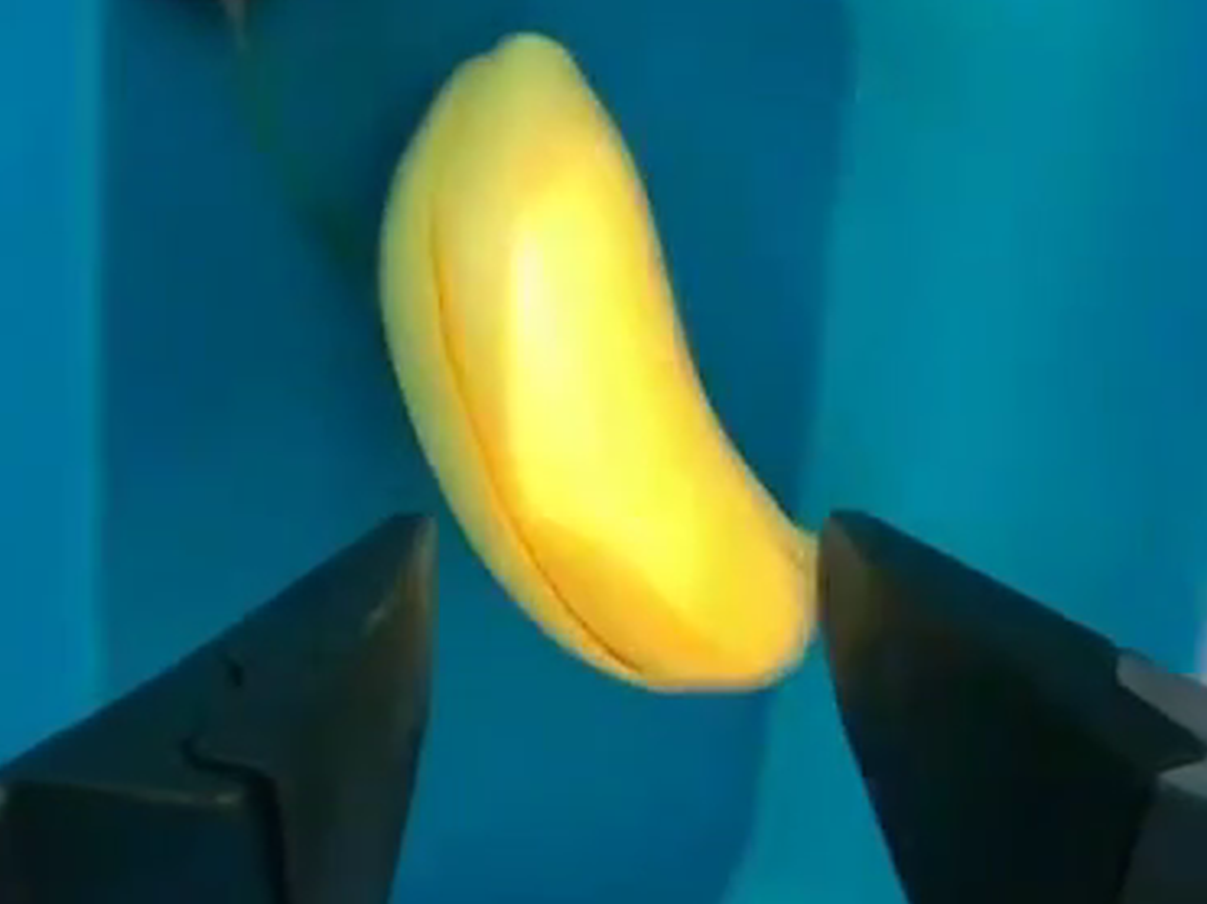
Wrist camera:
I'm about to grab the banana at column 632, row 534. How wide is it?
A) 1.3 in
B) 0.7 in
A
